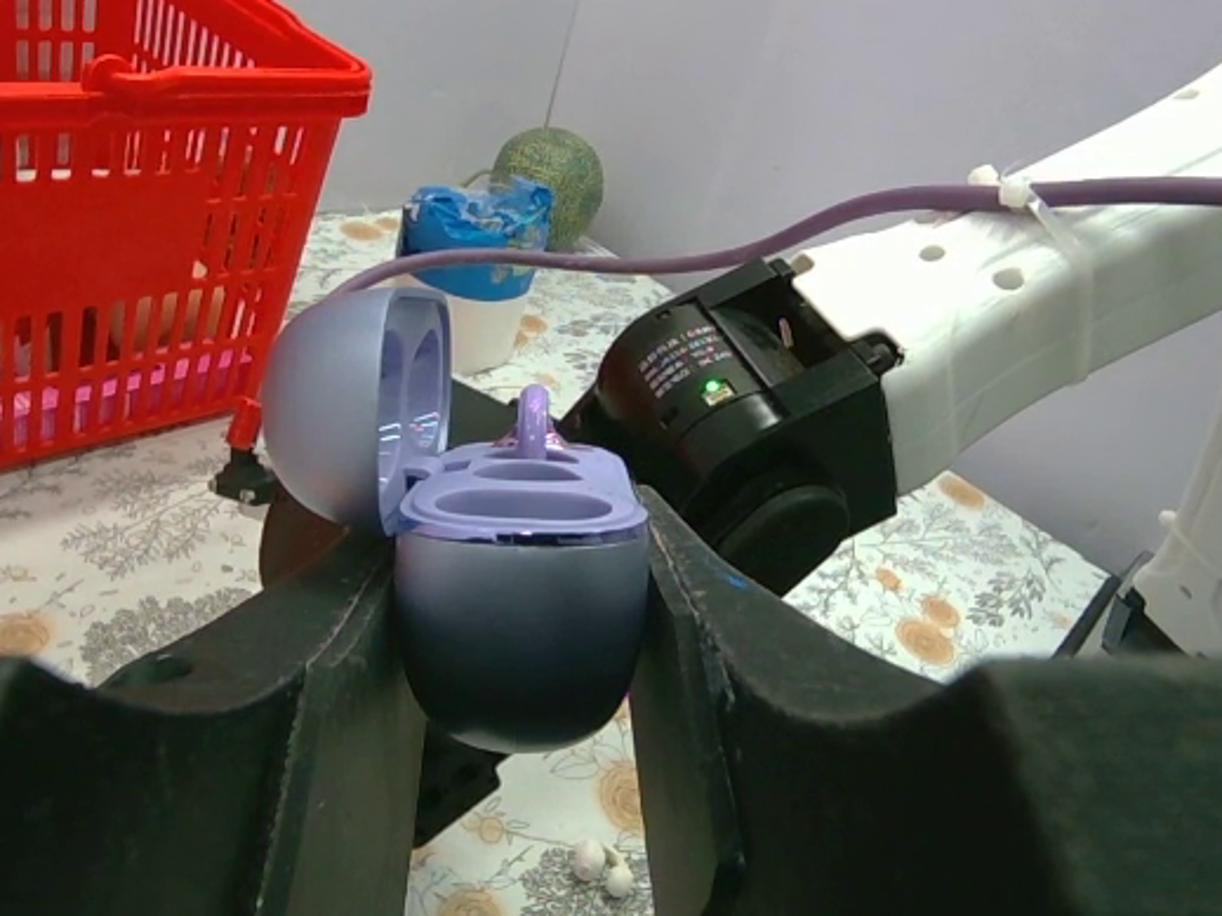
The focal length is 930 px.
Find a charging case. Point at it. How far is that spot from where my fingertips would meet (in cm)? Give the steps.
Where the fingertips would meet: pixel (528, 502), depth: about 14.9 cm
Charging case: pixel (521, 533), depth: about 8.9 cm
Ahead = object depth - fingertip depth = 8.9 - 14.9 = -6.0 cm
Right of the fingertips: about 0.0 cm
Down from the fingertips: about -0.4 cm
Total distance = sqrt(ahead^2 + right^2 + down^2) = sqrt((-6.0)^2 + 0.0^2 + (-0.4)^2) = 6.0 cm
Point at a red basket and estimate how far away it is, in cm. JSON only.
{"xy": [55, 239], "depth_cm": 44.4}
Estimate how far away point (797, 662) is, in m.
0.08
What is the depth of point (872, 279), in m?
0.26
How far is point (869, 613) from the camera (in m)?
0.62
